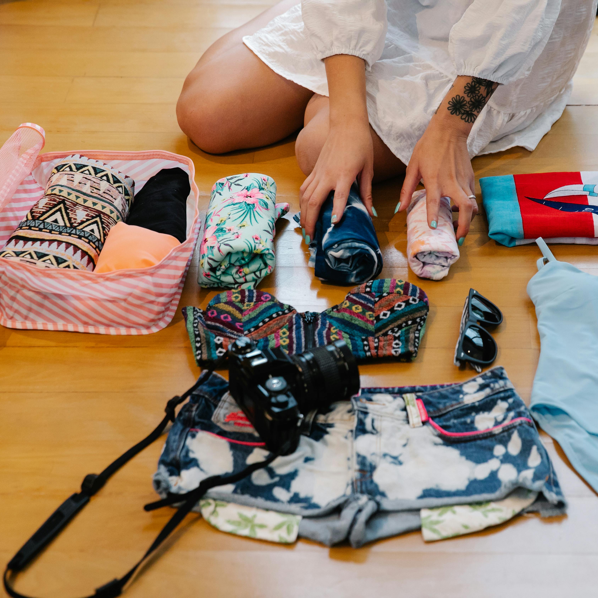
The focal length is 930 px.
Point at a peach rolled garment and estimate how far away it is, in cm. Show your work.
Position in the image: (430, 240)
Endpoints: (424, 189), (435, 280)
Apparent size = sqrt((435 - 424)**2 + (280 - 189)**2) = 92 px
True size ~ 11.7 cm
Distance = focal length * true size / apparent size = 930 * 11.7 / 92 = 118.3 cm
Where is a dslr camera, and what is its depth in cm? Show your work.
Position in the image: (288, 387)
Endpoints: (233, 397), (359, 374)
Apparent size = sqrt((359 - 233)**2 + (397 - 374)**2) = 128 px
True size ~ 13.3 cm
Distance = focal length * true size / apparent size = 930 * 13.3 / 128 = 96.6 cm
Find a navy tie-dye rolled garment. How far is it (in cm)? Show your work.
Position in the image: (345, 243)
Endpoints: (348, 283), (351, 186)
Apparent size = sqrt((351 - 348)**2 + (283 - 186)**2) = 97 px
True size ~ 12.3 cm
Distance = focal length * true size / apparent size = 930 * 12.3 / 97 = 117.9 cm
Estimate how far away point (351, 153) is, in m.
1.192
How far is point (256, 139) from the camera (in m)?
1.396
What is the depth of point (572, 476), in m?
0.989
